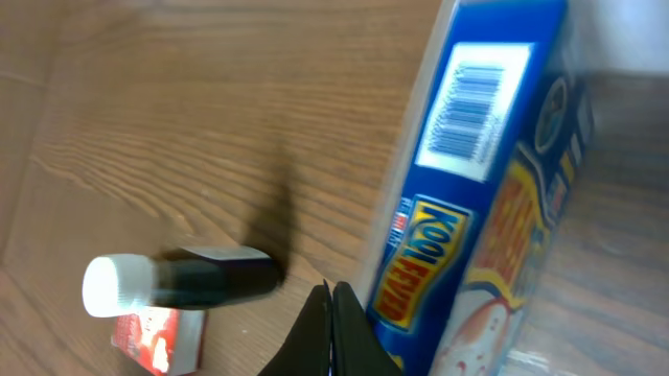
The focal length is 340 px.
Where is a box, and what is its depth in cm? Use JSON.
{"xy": [500, 123], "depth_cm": 7.9}
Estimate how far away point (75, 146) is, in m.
0.486
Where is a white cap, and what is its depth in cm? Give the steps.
Position in the image: (119, 277)
Endpoints: (83, 285), (154, 285)
Size in pixels = 154 - 83 = 71 px
Real size ≈ 3.4 cm
Distance = focal length * real size / size in pixels = 340 * 3.4 / 71 = 16.3 cm
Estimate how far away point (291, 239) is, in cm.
24.4
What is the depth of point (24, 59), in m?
0.605
